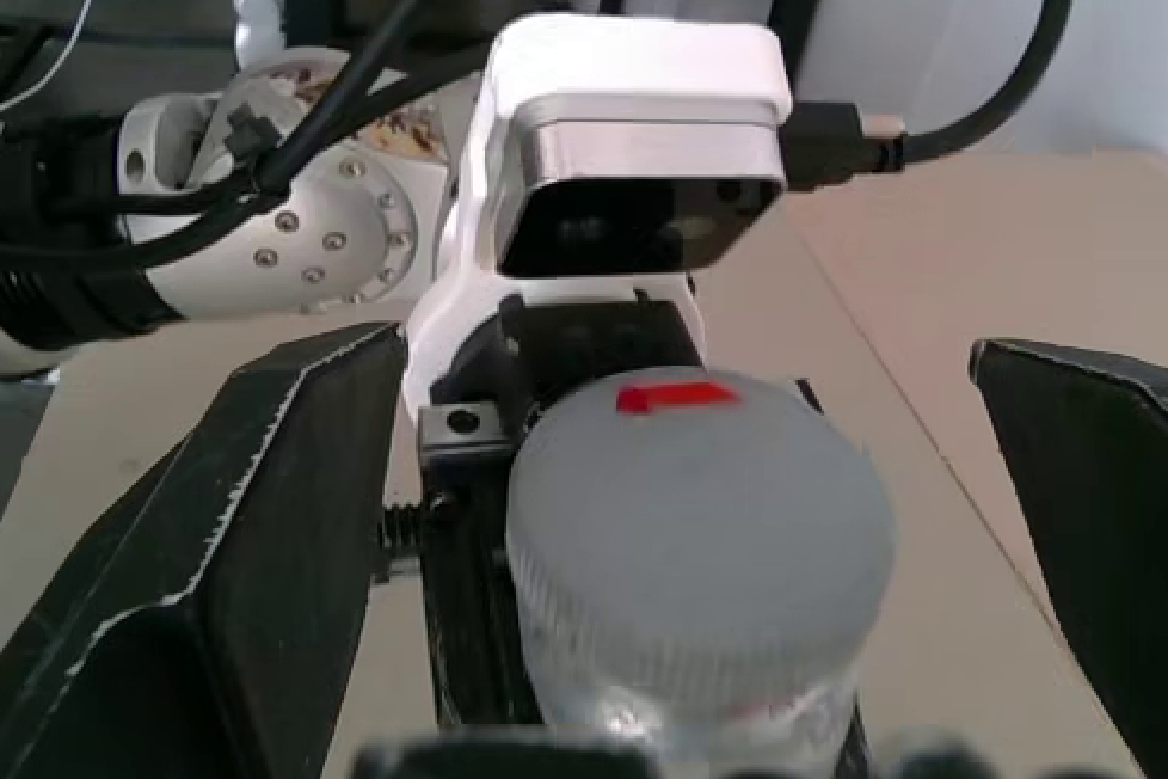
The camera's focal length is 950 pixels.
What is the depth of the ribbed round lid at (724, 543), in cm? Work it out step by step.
Actual size: about 4.5 cm
Edge pixels: (514, 473), (883, 596)
Size in the image = sqrt((883 - 514)^2 + (596 - 473)^2) = 389 px
Depth = focal length * actual size / size in the image = 950 * 4.5 / 389 = 11.0 cm
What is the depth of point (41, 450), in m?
0.37
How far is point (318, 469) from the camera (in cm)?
7.7
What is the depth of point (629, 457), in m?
0.12
